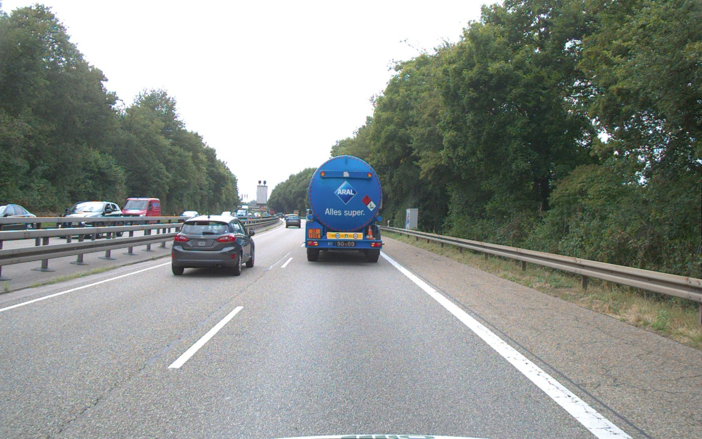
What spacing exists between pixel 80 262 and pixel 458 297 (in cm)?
1052

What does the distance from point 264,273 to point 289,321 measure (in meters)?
7.23

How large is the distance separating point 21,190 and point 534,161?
43.7m

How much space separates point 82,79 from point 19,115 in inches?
491

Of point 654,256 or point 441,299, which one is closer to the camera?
point 441,299

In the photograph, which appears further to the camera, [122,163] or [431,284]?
[122,163]

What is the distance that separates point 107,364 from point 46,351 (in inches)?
45.8

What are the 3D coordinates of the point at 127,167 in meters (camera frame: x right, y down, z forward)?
(-29.23, -5.91, 75.11)

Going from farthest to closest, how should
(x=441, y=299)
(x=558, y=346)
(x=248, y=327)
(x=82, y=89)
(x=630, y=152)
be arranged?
1. (x=82, y=89)
2. (x=630, y=152)
3. (x=441, y=299)
4. (x=248, y=327)
5. (x=558, y=346)

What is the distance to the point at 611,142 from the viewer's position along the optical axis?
18.7 m

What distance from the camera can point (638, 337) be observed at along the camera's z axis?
781 cm

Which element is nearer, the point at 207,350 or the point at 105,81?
the point at 207,350

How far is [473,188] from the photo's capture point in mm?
34013

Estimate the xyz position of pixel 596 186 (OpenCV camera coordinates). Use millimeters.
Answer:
(7886, -928, 19400)

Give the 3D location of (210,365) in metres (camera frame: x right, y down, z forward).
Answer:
(-1.48, 1.45, 5.99)

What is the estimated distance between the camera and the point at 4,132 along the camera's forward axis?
42376 millimetres

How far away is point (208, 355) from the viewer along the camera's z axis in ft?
21.1

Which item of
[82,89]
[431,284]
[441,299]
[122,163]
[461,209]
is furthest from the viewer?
[122,163]

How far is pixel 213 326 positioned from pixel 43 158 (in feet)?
181

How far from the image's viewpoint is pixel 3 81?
117 feet

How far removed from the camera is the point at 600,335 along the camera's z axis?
784 centimetres

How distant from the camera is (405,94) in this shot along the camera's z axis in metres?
46.6

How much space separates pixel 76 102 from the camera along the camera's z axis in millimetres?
52604
